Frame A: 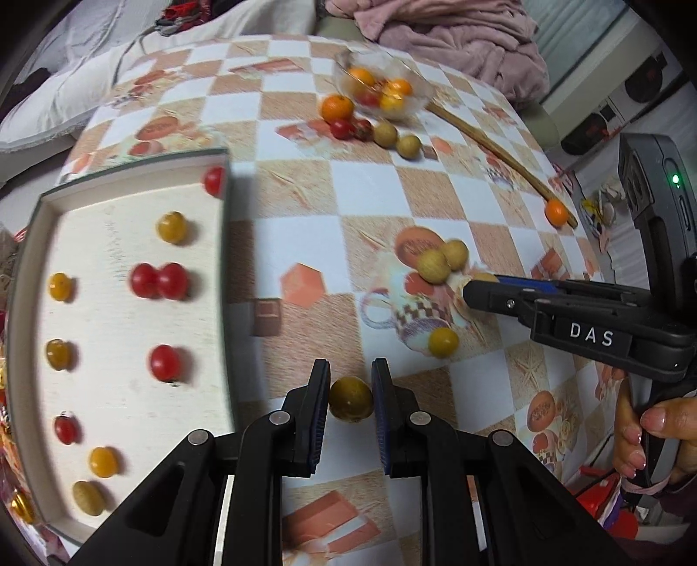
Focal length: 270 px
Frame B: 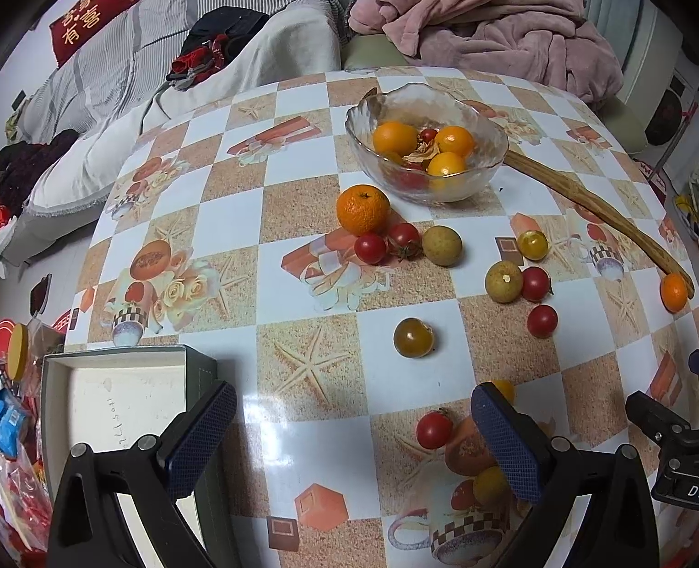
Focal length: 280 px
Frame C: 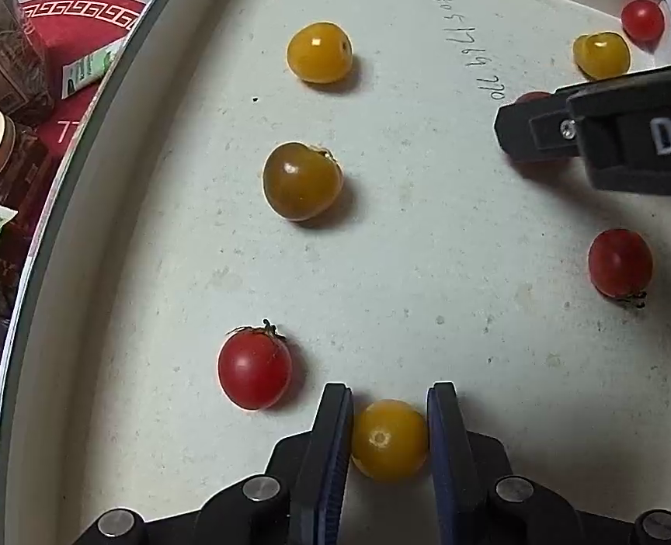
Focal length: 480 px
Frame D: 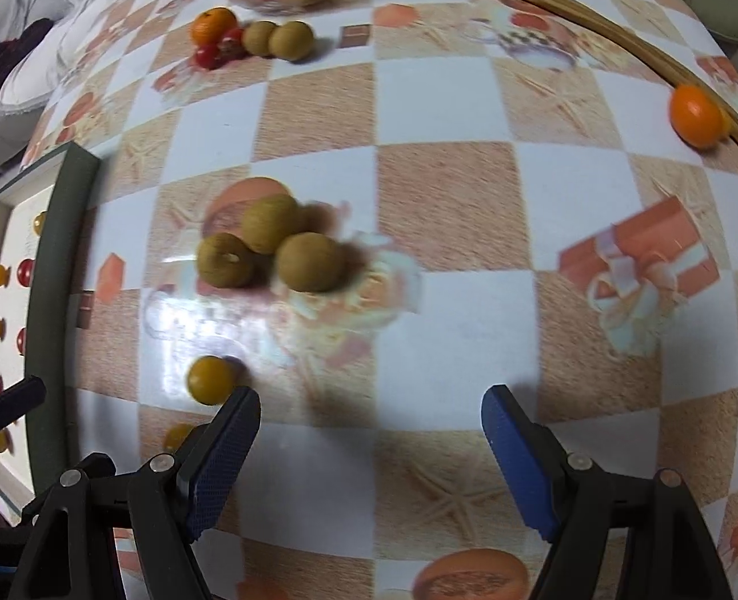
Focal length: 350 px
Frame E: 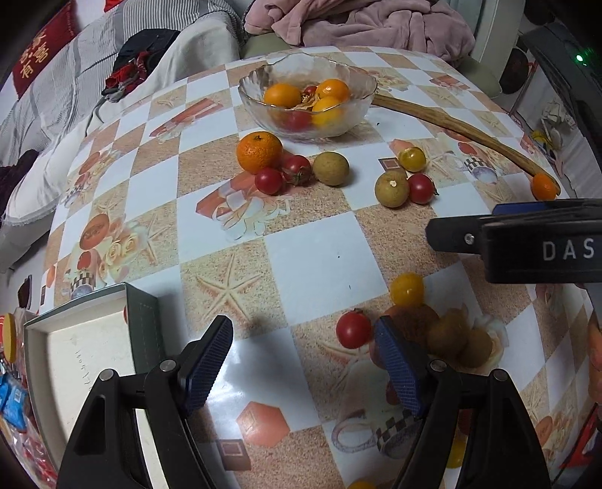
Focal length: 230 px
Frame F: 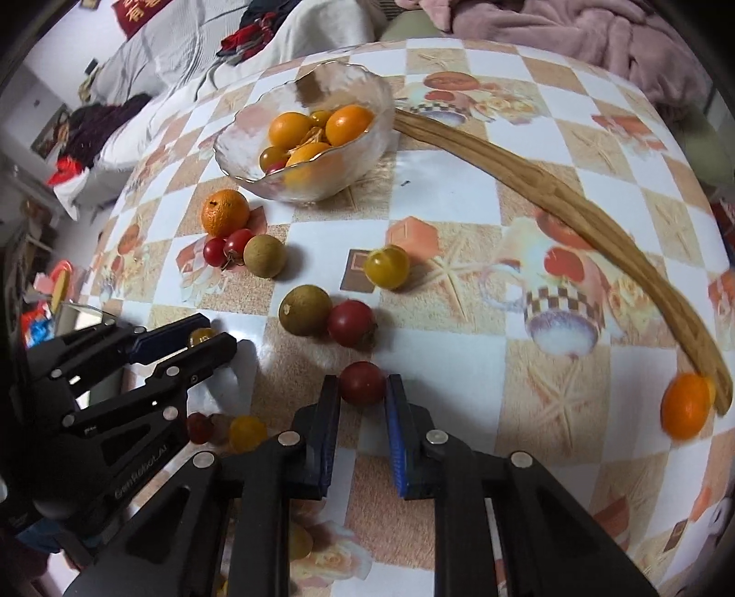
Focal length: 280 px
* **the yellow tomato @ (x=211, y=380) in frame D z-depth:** 0.135m
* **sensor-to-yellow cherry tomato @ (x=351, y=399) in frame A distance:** 0.106m
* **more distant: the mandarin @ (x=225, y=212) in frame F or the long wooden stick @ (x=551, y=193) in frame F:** the mandarin
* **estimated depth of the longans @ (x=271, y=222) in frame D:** 0.136m
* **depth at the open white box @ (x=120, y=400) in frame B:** 0.155m
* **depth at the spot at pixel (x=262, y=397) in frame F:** 0.148m
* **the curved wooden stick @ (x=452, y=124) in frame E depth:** 0.197m
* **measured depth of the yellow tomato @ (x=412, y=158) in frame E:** 0.163m
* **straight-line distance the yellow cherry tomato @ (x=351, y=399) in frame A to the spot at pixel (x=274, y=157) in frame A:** 0.207m
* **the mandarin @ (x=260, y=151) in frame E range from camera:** 0.157m
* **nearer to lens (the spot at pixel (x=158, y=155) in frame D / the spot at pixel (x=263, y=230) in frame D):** the spot at pixel (x=263, y=230) in frame D
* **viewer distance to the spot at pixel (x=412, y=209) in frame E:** 0.163m
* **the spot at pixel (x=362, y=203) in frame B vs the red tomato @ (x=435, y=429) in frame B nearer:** the red tomato @ (x=435, y=429) in frame B
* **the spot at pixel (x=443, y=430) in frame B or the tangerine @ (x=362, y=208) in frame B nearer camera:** the spot at pixel (x=443, y=430) in frame B
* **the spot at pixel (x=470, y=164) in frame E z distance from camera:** 0.183m
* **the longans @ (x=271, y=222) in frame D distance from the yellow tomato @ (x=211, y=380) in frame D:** 0.070m
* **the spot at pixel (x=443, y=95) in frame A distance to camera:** 0.336m
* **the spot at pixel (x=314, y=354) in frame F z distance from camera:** 0.148m
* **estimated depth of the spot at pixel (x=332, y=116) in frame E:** 0.155m
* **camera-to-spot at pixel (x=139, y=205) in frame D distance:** 0.180m
